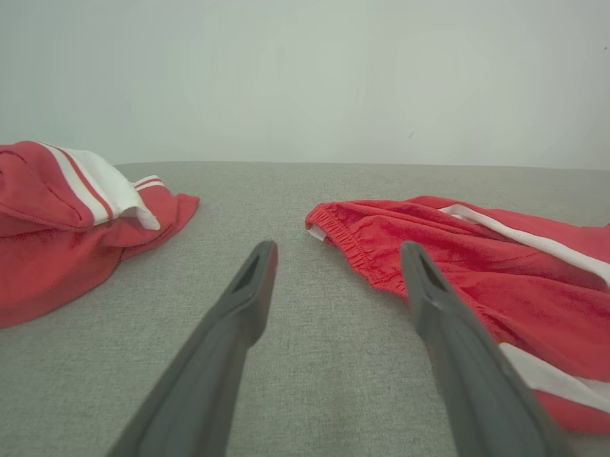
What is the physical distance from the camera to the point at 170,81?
55.6 cm

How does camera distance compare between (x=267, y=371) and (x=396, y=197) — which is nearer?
(x=267, y=371)

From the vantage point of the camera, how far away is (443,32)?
527mm

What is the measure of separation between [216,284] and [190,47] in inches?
18.47

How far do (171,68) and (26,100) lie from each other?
0.275m

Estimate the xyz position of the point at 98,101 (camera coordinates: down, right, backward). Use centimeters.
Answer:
(-23.1, -37.5, -57.0)

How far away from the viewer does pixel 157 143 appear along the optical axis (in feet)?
2.022

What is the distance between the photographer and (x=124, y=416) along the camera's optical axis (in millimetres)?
176

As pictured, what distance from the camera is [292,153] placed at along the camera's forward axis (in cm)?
63.9

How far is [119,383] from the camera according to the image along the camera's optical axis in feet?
0.620

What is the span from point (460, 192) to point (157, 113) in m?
0.540

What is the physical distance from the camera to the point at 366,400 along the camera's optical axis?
18.0 cm

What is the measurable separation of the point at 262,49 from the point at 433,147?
39.2 cm

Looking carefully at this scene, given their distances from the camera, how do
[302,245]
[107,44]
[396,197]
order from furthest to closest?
1. [107,44]
2. [396,197]
3. [302,245]

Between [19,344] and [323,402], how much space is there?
0.665 ft

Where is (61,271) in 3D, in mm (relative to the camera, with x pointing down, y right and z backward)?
(29, -163, -214)

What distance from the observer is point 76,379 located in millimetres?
191

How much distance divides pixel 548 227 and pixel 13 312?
0.404 metres

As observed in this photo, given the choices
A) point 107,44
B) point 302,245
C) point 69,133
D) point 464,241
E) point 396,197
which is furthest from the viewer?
point 69,133

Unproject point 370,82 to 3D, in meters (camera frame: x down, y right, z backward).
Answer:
(-0.275, 0.123, -0.570)

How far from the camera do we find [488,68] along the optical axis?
22.19 inches

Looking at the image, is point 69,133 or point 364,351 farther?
point 69,133

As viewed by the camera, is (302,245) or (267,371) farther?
(302,245)
